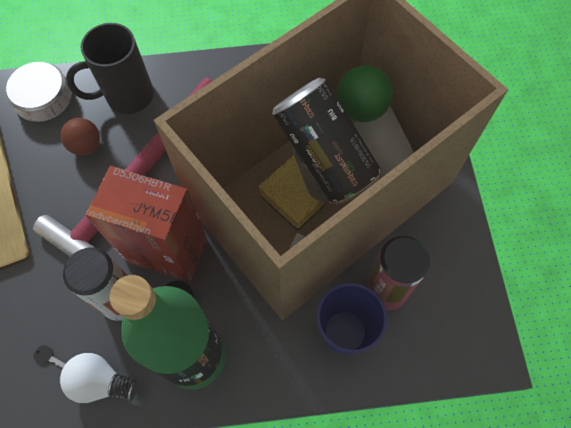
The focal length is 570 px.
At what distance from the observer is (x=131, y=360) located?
69.5 cm

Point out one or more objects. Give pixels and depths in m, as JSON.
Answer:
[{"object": "can", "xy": [327, 142], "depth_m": 0.578}, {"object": "ball", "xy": [79, 136], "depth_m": 0.762}, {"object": "key", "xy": [46, 356], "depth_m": 0.694}, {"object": "cup", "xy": [351, 318], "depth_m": 0.708}]

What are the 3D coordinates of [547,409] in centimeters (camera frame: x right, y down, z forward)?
(61.5, 46.0, 133.8)

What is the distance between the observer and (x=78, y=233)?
0.73 metres

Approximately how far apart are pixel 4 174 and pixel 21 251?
11.9 cm

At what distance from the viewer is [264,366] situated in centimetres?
69.1

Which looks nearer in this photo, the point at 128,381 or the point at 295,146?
the point at 295,146

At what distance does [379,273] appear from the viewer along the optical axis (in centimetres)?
62.1

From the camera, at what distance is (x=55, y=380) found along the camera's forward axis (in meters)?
0.69

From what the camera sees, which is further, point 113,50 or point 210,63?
point 210,63

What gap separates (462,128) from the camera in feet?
1.89

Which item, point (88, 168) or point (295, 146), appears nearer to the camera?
point (295, 146)

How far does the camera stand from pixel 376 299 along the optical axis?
638 mm

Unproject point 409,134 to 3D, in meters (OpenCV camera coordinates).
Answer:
(0.170, -0.109, 0.777)

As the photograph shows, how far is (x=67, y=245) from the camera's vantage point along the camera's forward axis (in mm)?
725

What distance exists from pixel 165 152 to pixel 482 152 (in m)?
1.08

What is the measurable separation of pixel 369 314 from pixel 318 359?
3.37 inches

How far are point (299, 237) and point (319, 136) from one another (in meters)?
0.18
